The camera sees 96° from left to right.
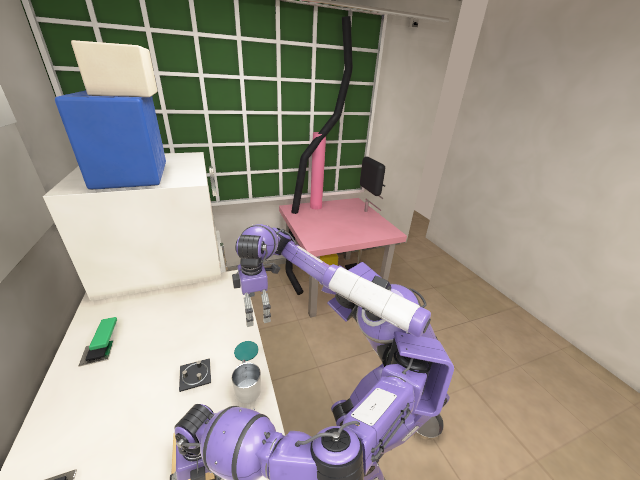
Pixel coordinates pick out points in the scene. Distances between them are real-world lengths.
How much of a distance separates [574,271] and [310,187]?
2391 mm

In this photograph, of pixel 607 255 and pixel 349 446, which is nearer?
pixel 349 446

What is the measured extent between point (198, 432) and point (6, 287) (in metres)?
1.948

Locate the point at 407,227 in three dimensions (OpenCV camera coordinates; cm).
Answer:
(113.9, -16.3, 374.7)

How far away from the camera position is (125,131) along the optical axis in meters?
1.169

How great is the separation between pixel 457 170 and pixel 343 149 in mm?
1470

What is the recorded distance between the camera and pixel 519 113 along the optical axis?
8.589ft

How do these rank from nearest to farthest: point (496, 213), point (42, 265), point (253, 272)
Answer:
point (253, 272)
point (42, 265)
point (496, 213)

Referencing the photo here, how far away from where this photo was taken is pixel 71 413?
38.02 inches

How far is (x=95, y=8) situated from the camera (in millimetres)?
1788

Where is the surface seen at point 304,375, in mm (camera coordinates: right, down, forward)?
(-113, 984, 2089)

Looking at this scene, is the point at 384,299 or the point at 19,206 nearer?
the point at 384,299

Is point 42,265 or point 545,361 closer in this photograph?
point 42,265

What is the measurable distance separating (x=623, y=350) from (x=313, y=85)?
3.168 metres

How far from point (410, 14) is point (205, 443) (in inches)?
116.07

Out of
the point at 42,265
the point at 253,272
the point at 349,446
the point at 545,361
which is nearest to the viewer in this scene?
the point at 349,446

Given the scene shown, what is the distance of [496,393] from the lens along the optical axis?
2.043 metres

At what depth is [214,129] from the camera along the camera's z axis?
2346mm

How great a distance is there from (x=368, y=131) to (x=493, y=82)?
130.8 cm

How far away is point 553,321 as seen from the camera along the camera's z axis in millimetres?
2588

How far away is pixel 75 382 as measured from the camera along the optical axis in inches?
41.72

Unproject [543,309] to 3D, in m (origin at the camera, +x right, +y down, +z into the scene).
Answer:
(2.063, 0.641, 2.656)

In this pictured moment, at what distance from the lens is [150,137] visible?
4.072ft
